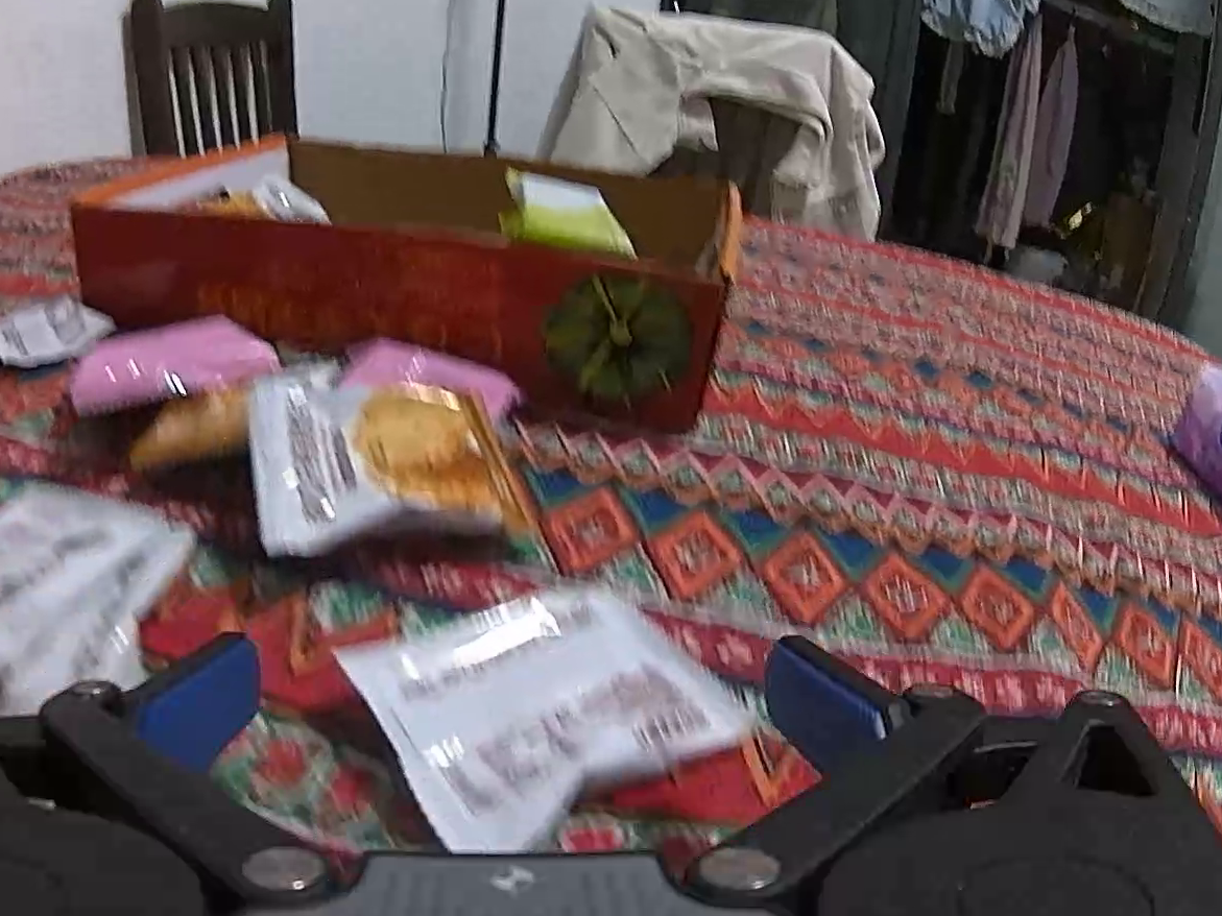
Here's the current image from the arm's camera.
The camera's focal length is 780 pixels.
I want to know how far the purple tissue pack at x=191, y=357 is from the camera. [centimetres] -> 25.5 centimetres.
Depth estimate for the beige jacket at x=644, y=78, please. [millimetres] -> 1149 millimetres.
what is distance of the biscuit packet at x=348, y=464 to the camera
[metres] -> 0.227 metres.
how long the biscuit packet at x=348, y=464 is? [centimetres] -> 7.7 centimetres.
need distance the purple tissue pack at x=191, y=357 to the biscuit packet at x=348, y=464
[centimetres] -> 8.0 centimetres.
